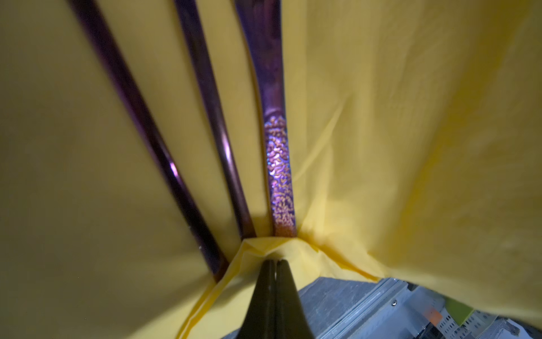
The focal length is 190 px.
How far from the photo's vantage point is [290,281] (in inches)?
3.05

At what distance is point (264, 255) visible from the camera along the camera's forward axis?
8.5cm

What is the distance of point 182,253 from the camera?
7.4 cm

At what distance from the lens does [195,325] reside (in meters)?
0.09

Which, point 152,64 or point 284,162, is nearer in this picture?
point 152,64

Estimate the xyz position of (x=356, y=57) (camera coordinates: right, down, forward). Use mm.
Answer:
(25, -31, 59)

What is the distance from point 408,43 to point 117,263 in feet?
0.38

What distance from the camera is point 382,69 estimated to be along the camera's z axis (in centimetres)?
6.1

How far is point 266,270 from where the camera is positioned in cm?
8.3

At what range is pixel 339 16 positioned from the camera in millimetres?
54

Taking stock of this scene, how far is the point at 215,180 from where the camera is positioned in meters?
0.07

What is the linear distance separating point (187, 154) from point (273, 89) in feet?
0.11

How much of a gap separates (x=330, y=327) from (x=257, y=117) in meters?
0.22

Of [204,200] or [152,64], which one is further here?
[204,200]

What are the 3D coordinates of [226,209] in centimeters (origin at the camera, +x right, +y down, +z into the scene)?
(-1.9, 1.7, 7.6)

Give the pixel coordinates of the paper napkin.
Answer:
(396, 147)

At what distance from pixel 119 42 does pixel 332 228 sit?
10.7 cm
